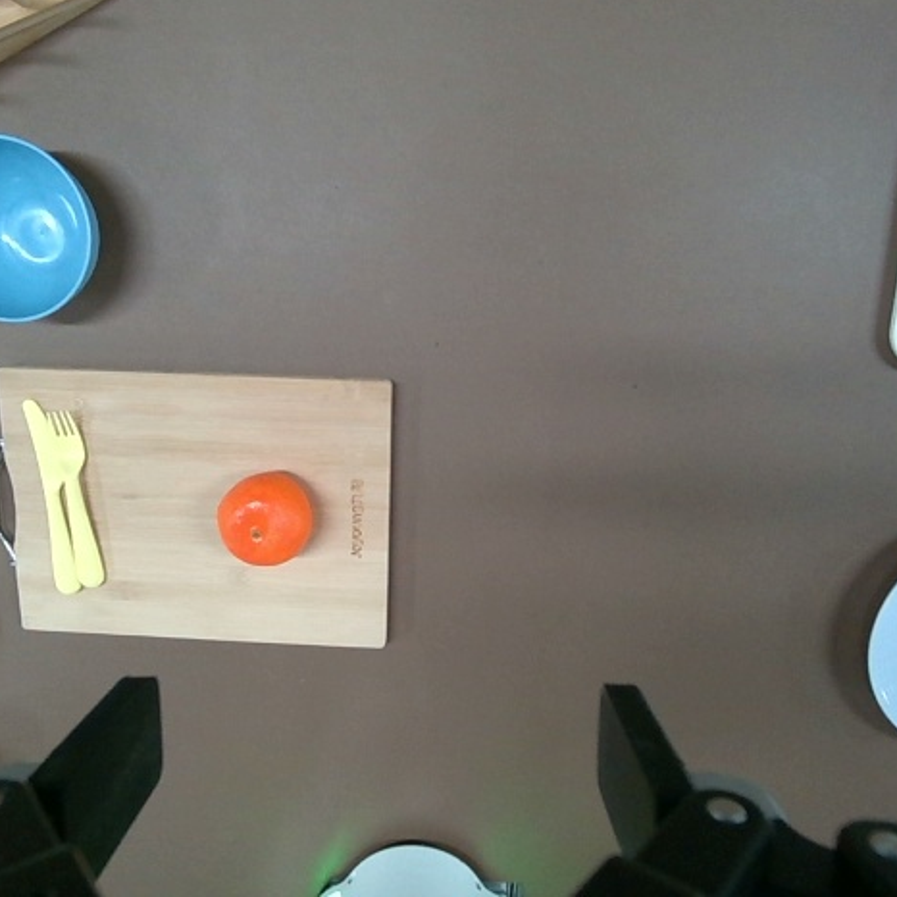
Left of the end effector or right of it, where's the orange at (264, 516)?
From what I can see, left.
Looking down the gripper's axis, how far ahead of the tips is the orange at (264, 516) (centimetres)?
The orange at (264, 516) is 41.2 centimetres ahead.
